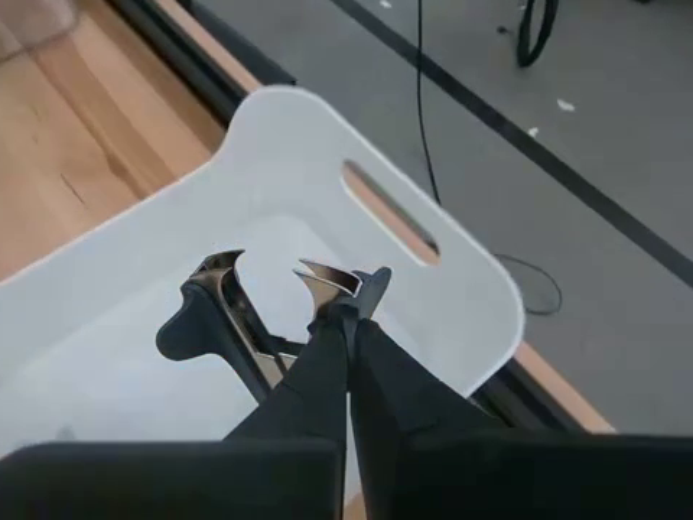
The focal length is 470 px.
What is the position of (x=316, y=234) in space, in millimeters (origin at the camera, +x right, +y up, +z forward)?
(-15, 13, 236)

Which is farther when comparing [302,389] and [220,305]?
[220,305]

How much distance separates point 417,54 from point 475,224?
2.191 ft

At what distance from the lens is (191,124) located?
0.282m

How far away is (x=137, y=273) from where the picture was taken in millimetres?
213

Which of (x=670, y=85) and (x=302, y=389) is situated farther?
(x=670, y=85)

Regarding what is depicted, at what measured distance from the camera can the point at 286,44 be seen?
1557 mm

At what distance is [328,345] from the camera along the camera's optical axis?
0.296 feet

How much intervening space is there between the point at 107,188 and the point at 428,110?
53.82 inches

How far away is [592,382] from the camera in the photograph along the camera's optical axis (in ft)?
3.747

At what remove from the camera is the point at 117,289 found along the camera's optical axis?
0.209 meters

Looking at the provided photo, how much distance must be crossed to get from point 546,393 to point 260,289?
137mm

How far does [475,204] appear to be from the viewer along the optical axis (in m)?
1.345

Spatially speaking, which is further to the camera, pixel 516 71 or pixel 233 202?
pixel 516 71

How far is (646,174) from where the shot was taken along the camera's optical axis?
57.97 inches

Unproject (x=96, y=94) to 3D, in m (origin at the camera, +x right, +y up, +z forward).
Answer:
(-0.160, 0.106, 0.285)

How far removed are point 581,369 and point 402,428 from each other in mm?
1237

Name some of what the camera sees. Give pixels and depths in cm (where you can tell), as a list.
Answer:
- white plastic bin (448, 311): 18.8 cm
- black cable (420, 107)
